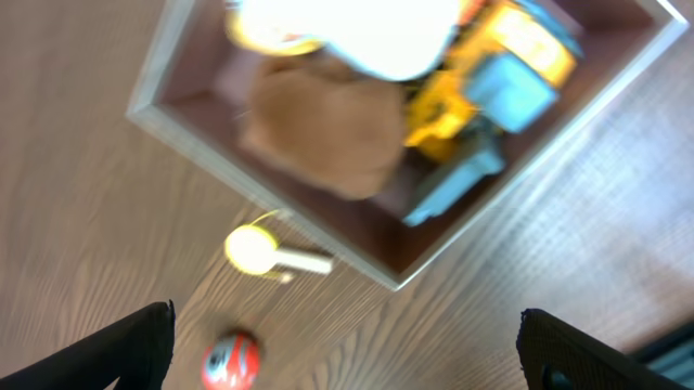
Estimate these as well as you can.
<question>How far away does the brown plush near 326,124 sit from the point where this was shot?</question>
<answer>0.195 m</answer>
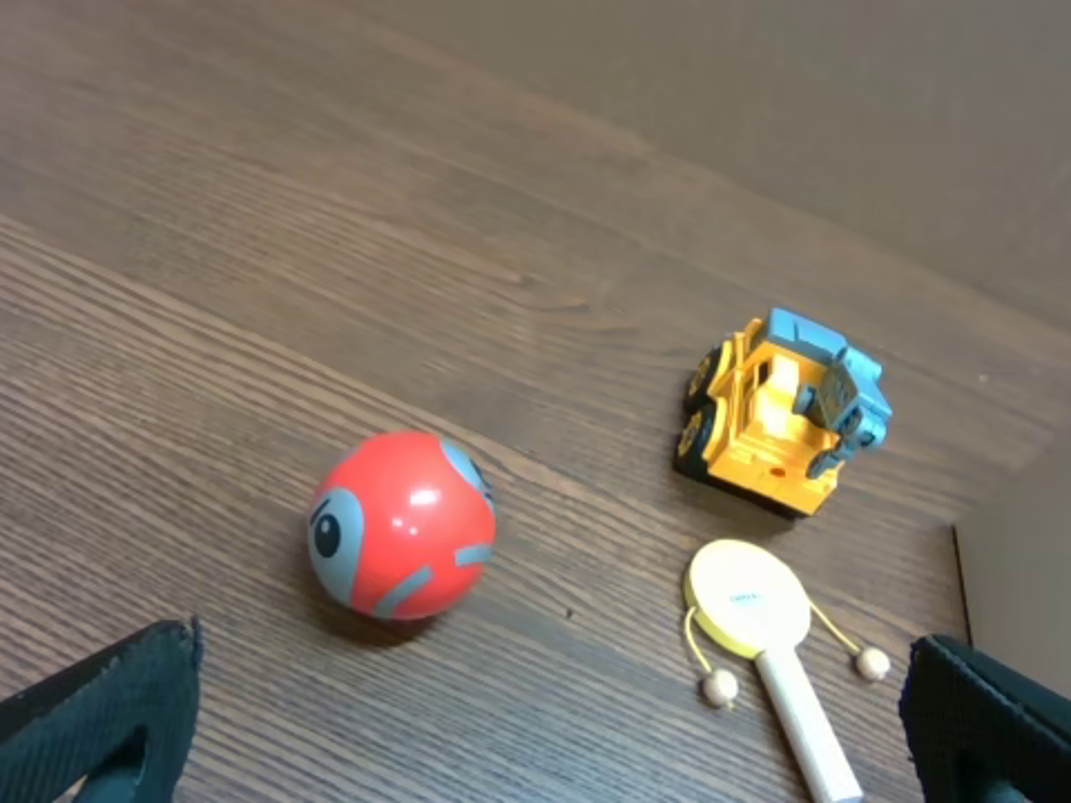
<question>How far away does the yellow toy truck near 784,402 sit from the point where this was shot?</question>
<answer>0.295 m</answer>
